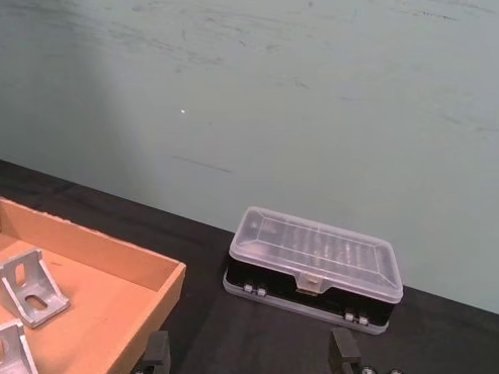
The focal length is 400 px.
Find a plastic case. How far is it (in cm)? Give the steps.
Pixel: (305, 267)
Opposite edges: (231, 244), (402, 294)
Apparent size = sqrt((402 - 231)^2 + (294 - 244)^2) = 178 px
Real size: about 15.4 cm
Distance from the camera = focal length * real size / apparent size = 400 * 15.4 / 178 = 34.6 cm
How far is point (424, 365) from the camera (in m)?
0.342
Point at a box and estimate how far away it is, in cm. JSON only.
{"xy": [122, 287], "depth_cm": 35.7}
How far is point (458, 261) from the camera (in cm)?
67.5
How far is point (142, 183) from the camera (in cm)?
81.7
